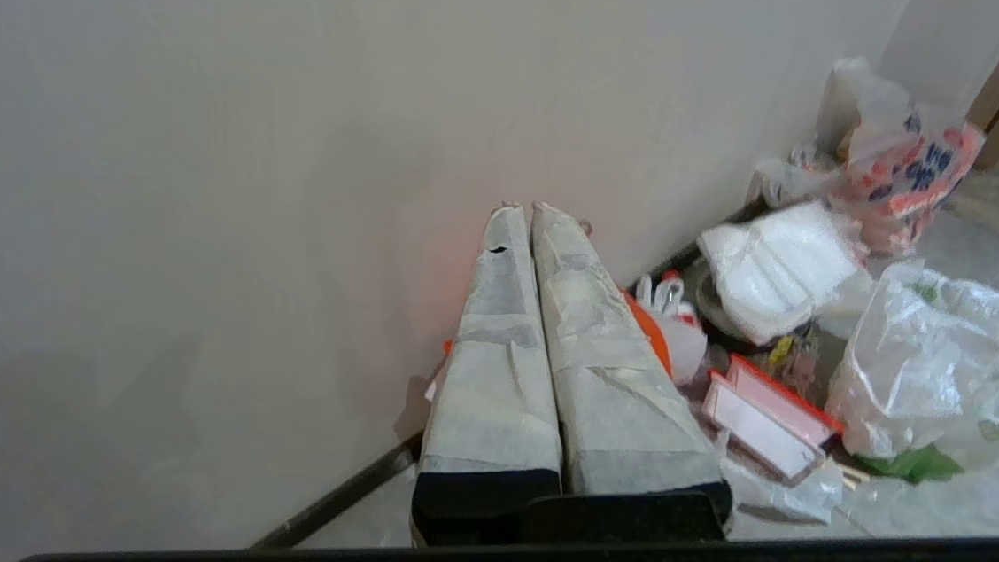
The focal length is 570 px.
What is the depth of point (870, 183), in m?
1.05
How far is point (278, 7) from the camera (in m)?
0.38
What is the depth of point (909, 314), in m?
0.71
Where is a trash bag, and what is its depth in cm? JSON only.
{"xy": [939, 377], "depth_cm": 69.2}
